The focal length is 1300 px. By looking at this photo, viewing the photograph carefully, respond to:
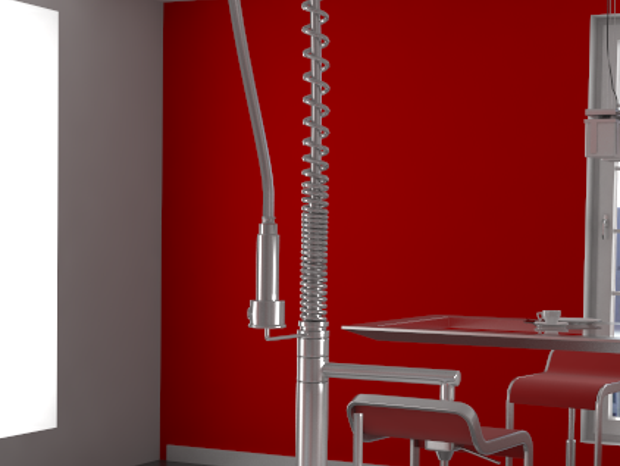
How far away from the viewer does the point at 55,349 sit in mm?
6750

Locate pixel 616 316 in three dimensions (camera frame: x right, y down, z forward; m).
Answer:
(1.53, 0.42, 6.38)

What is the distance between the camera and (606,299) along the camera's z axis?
6390 mm

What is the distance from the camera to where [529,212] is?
21.2 feet

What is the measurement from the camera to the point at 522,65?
256 inches

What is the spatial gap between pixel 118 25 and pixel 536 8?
7.42 feet

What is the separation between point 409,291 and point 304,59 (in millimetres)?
1386

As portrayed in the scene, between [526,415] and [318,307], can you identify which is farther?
[526,415]

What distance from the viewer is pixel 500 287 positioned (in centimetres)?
654

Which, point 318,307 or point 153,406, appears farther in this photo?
point 153,406

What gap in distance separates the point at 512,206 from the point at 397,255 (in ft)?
2.24

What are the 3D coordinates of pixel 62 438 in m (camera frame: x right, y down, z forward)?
(-1.27, 1.06, 6.78)

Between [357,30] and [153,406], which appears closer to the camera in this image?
[357,30]

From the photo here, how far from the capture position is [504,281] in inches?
257

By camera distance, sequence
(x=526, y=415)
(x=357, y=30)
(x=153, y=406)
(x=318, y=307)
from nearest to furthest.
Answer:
(x=318, y=307)
(x=526, y=415)
(x=357, y=30)
(x=153, y=406)

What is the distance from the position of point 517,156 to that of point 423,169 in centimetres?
52

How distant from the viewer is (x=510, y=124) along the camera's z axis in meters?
6.53

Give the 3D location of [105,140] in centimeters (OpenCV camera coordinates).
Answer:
(-108, -49, 708)

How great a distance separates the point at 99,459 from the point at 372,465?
57.8 inches

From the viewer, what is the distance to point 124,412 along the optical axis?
7.24 m

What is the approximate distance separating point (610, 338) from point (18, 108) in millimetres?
3908

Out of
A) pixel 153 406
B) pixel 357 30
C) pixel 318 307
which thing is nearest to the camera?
pixel 318 307

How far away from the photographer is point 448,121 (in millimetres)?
6692
